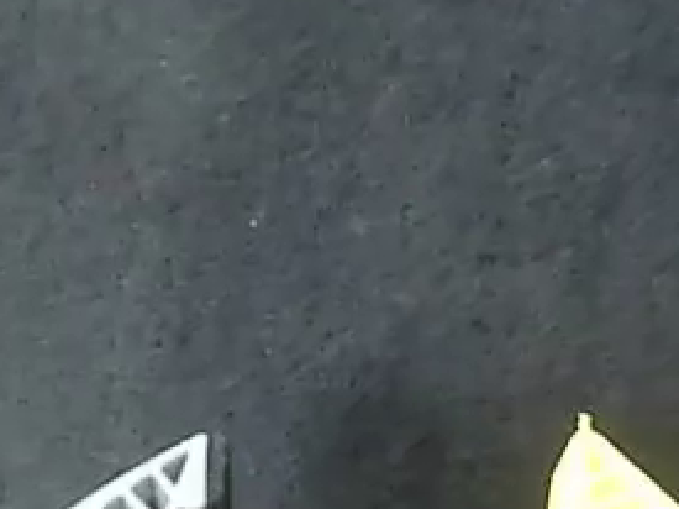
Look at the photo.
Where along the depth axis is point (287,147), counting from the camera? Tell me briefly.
About 143 mm.

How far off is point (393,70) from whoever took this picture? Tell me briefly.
About 142 mm.

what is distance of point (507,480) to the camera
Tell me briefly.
Estimated at 135 mm.

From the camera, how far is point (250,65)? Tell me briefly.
Around 145 mm.

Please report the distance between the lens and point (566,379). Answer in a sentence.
It's 135 mm away.

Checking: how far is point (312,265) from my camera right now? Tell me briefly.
142 mm from the camera.

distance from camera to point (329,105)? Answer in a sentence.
Its depth is about 143 mm.

